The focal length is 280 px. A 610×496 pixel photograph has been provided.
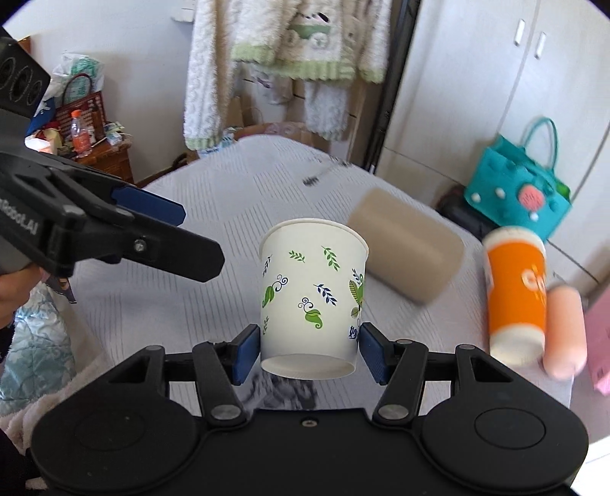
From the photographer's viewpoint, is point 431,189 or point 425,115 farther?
point 431,189

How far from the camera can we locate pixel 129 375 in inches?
2.72

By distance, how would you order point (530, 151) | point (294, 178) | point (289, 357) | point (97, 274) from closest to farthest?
point (289, 357), point (97, 274), point (294, 178), point (530, 151)

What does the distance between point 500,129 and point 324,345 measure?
917 millimetres

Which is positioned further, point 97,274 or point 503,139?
point 503,139

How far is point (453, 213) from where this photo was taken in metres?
0.731

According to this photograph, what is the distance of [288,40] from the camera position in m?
0.536

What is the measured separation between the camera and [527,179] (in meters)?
0.543

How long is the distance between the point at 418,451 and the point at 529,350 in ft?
0.808

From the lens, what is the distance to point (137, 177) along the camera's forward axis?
4.049 ft

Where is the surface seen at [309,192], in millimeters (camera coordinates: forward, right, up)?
(358, 2, 95)

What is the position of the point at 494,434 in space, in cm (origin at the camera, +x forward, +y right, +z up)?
(4.1, 3.8, -3.4)

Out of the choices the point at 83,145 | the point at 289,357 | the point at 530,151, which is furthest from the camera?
the point at 83,145

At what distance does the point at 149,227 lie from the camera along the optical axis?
0.092m

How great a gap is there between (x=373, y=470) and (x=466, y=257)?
34.3 cm

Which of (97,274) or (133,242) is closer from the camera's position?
(133,242)

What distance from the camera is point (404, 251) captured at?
0.231m

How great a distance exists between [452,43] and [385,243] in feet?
2.680

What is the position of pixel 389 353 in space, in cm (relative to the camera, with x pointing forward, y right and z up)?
(9.9, 3.0, -3.3)

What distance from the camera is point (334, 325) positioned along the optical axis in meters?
0.126

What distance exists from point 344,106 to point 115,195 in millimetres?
988

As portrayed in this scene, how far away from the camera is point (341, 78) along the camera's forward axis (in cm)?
62.5

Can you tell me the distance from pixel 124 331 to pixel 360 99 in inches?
43.63
